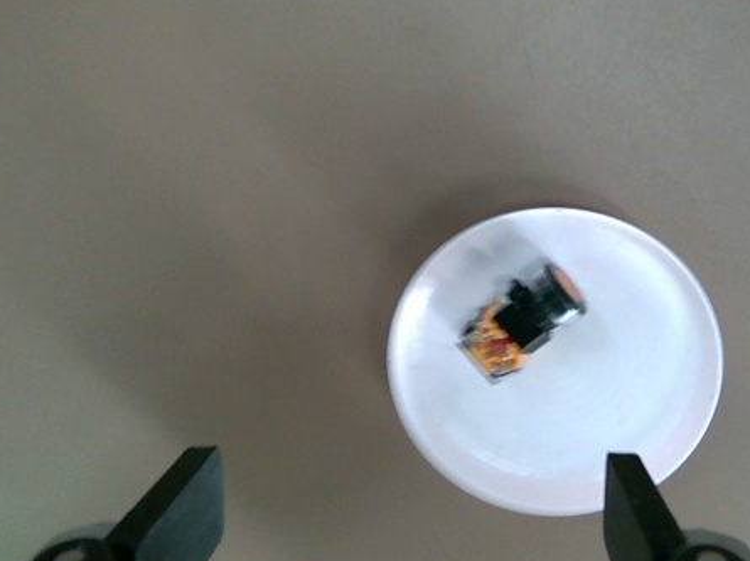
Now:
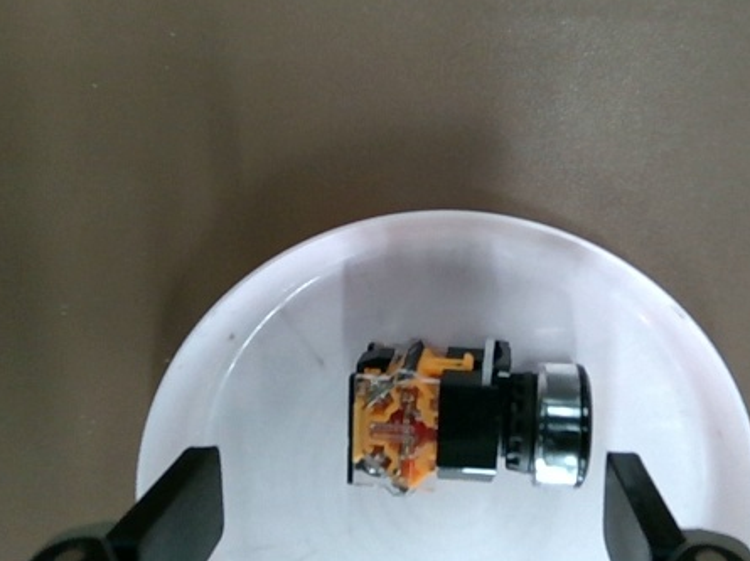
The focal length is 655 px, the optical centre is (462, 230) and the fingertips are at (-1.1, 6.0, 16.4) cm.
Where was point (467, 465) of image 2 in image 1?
[532, 340]
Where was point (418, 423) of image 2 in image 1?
[501, 339]
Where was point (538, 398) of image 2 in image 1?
[536, 292]
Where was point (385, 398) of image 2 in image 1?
[480, 340]
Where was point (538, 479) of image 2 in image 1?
[563, 324]
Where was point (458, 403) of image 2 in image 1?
[507, 319]
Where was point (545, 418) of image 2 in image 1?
[544, 301]
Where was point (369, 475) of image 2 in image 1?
[500, 375]
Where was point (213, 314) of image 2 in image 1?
[395, 363]
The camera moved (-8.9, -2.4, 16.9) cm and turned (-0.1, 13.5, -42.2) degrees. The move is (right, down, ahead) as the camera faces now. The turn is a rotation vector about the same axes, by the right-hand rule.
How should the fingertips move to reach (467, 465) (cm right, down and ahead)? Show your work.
Match in image 1: (532, 340)
Lens distortion: small
Corrected for the turn = (532, 340) rotated by (0.1, -13.5, 42.2) degrees = (297, 304)
Parallax in x = 297 - 467 = -170 px
Pixels from centre = 297 - 462 = -165 px
Depth = (focal length · move right - pixels from centre · move ahead) / parallax = (655 · (-8.9) - (-165) · 16.9) / (-170) = (-5829.5 - (-2788.5)) / (-170) = -3041 / (-170) = 17.9 cm
Right of the camera = (x - centre x) · depth / focal length = (467 - 462) · 17.9 / 655 = 0.1 cm
Down from the camera = (y - centre y) · depth / focal length = (465 - 230) · 17.9 / 655 = 6.4 cm
Offset = (right, down, depth) - fingertips = (0.1, 6.4, 17.9) - (-1.1, 6.0, 16.4) = (1.2, 0.4, 1.5) cm
Is that point where the fingertips would close? maybe
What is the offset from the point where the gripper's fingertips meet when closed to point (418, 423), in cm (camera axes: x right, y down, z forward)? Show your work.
Match in image 1: (501, 339)
Lens distortion: small
Corrected for the turn = (501, 339) rotated by (0.1, -13.5, 42.2) degrees = (273, 283)
Parallax in x = 273 - 418 = -145 px
Pixels from centre = 273 - 462 = -189 px
Depth = (focal length · move right - pixels from centre · move ahead) / parallax = (655 · (-8.9) - (-189) · 16.9) / (-145) = (-5829.5 - (-3194.1)) / (-145) = -2635.4 / (-145) = 18.2 cm
Right of the camera = (x - centre x) · depth / focal length = (418 - 462) · 18.2 / 655 = -1.2 cm
Down from the camera = (y - centre y) · depth / focal length = (423 - 230) · 18.2 / 655 = 5.4 cm
Offset = (right, down, depth) - fingertips = (-1.2, 5.4, 18.2) - (-1.1, 6.0, 16.4) = (-0.1, -0.6, 1.8) cm
Is that point where the fingertips would close? no
